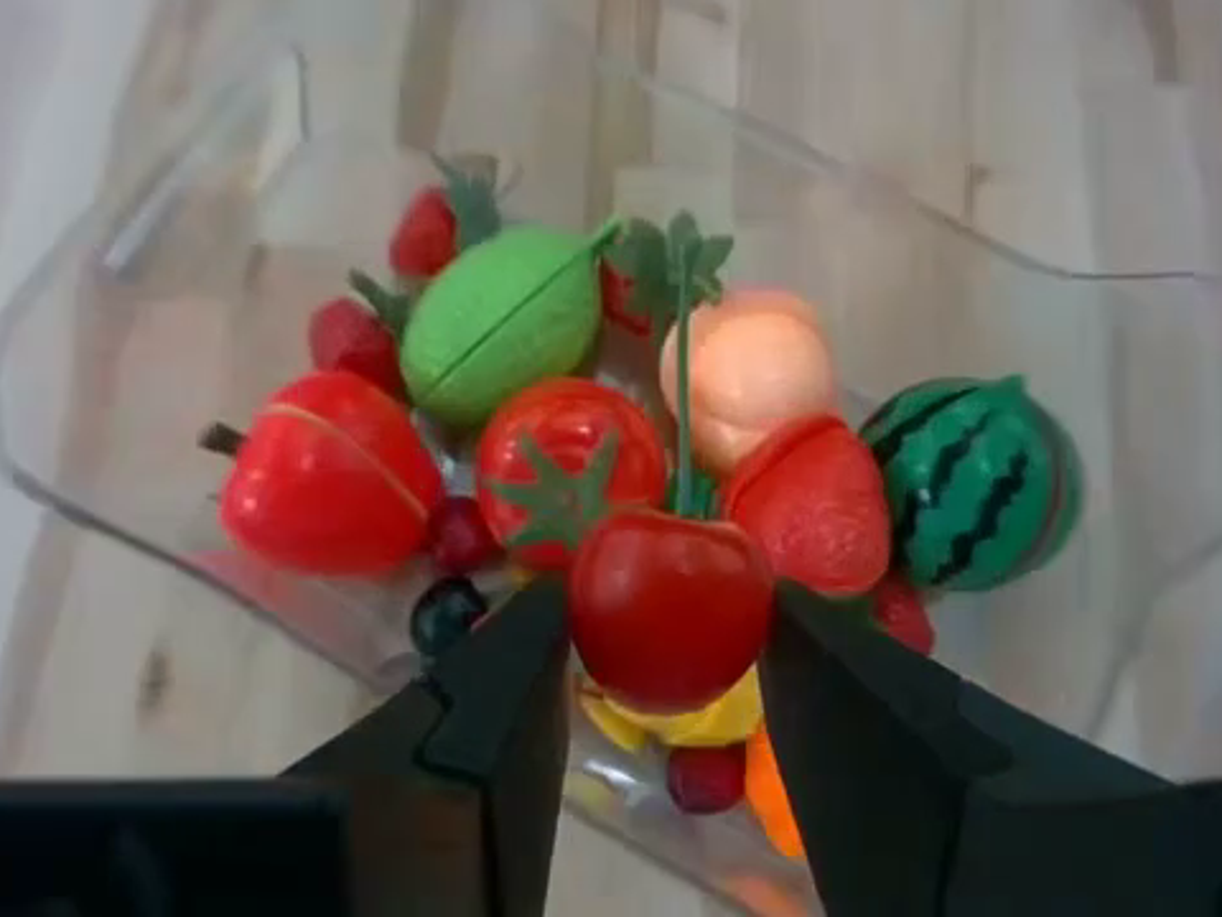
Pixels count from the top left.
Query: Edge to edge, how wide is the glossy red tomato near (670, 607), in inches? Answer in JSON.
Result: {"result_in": 0.9}
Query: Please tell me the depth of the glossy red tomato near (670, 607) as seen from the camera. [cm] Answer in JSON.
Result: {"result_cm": 9.2}
